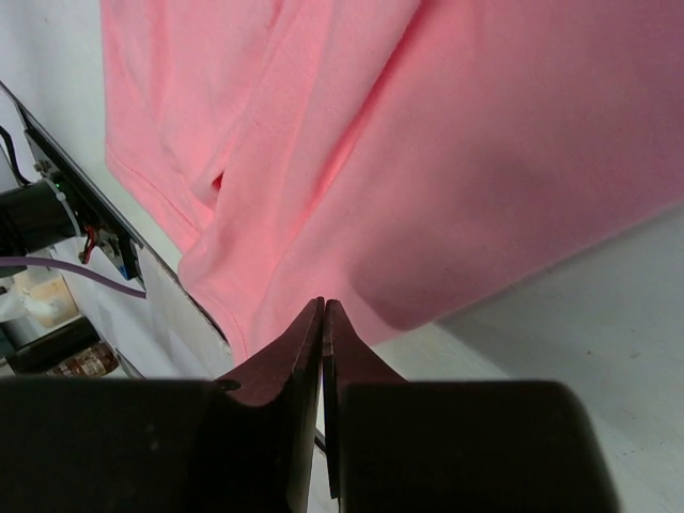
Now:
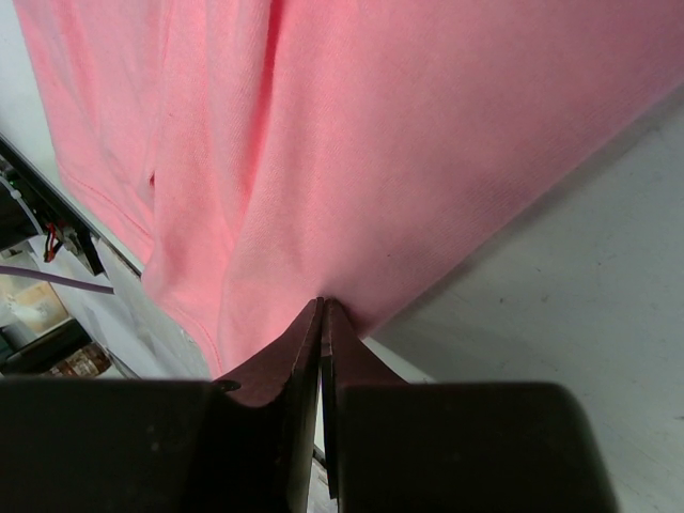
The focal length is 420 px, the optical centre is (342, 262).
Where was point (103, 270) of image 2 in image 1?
[137, 276]
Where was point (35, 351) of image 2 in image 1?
[44, 346]
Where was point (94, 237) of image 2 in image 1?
[137, 245]
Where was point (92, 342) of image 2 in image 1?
[101, 341]
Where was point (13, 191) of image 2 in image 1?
[58, 194]
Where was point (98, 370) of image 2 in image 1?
[106, 369]
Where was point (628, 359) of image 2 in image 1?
out of view
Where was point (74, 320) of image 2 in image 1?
[84, 318]
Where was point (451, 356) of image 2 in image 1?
hidden
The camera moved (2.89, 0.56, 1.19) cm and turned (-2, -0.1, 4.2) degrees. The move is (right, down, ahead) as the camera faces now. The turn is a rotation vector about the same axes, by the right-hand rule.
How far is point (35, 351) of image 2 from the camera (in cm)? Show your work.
Same point in image 1: (44, 346)
Lens distortion: small
Corrected for the turn = (44, 346) rotated by (2, 0.1, -4.2) degrees = (54, 352)
Shift in x = 54 − 35 = 19 px
Pixels from centre = 54 − 342 = -288 px
Depth = (focal length × move right − pixels from centre × move ahead) ÷ shift = (420 × 2.89 − (-288) × 1.19) ÷ 19 = (1213.8 − (-342.72)) ÷ 19 = 1556.52 ÷ 19 = 81.9 cm
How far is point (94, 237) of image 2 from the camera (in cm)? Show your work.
Same point in image 1: (137, 245)
Lens distortion: small
Corrected for the turn = (137, 245) rotated by (2, 0.1, -4.2) degrees = (136, 245)
Shift in x = 136 − 94 = 42 px
Pixels from centre = 136 − 342 = -206 px
Depth = (focal length × move right − pixels from centre × move ahead) ÷ shift = (420 × 2.89 − (-206) × 1.19) ÷ 42 = (1213.8 − (-245.14)) ÷ 42 = 1458.94 ÷ 42 = 34.7 cm
